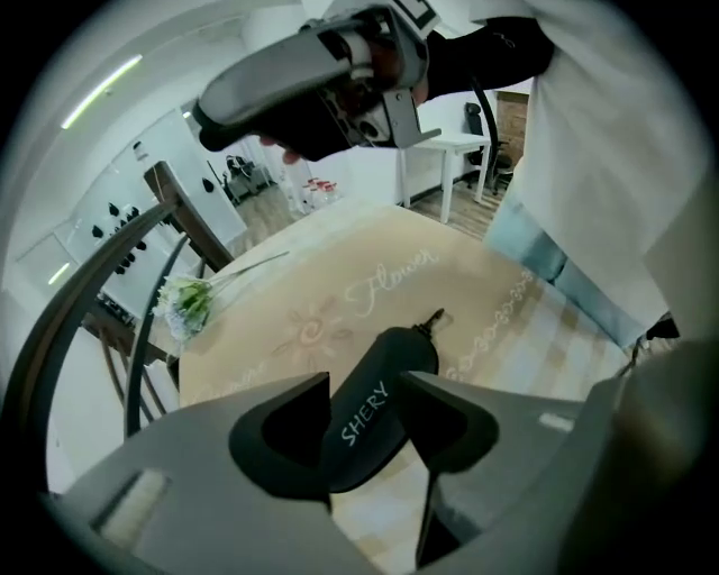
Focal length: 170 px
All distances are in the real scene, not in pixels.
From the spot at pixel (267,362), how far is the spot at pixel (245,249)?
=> Approximately 2.584 meters.
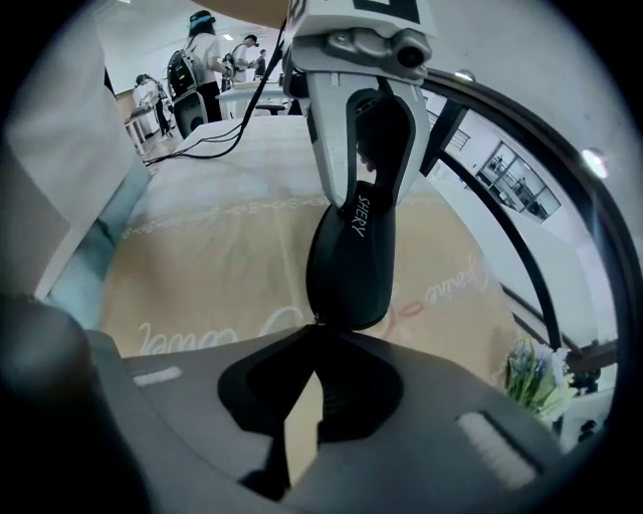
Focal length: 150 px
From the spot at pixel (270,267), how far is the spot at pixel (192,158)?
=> Approximately 0.317 meters.
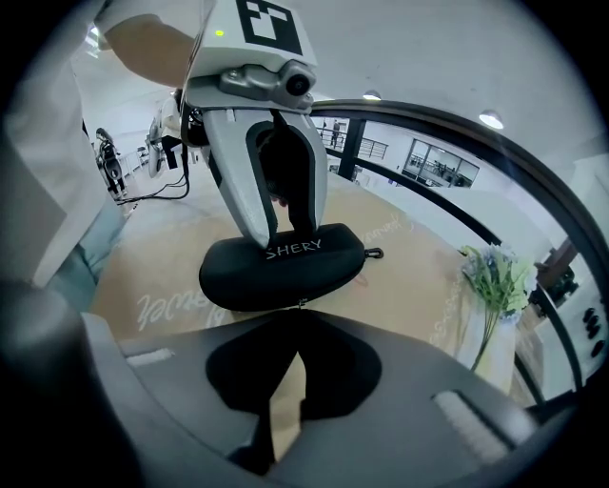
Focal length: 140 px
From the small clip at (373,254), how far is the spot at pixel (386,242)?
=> Approximately 0.050 meters.
